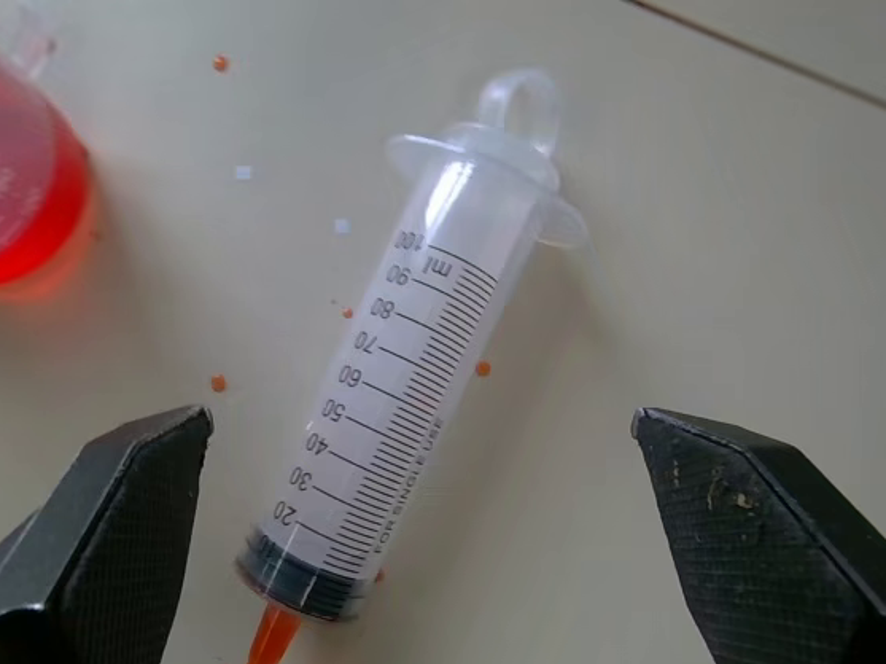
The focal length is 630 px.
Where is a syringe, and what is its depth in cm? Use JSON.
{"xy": [484, 199], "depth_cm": 17.0}
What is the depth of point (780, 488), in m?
0.068
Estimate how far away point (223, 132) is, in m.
0.198
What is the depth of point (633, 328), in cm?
18.9
